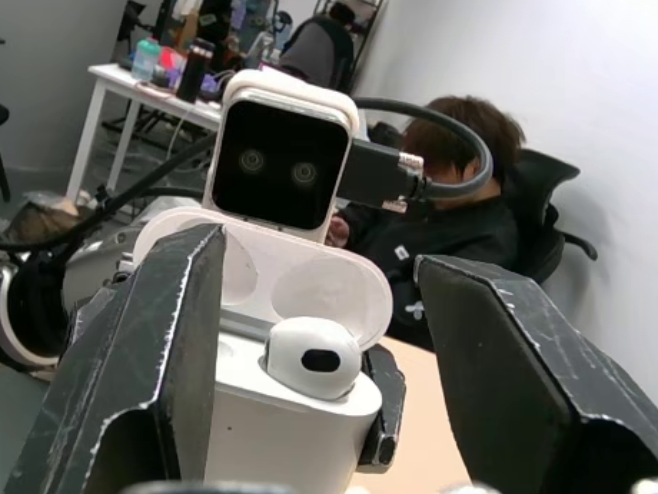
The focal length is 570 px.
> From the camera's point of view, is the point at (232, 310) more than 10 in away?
No.
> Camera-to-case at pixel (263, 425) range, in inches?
4.9 in.
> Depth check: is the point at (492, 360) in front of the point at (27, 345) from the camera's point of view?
Yes.
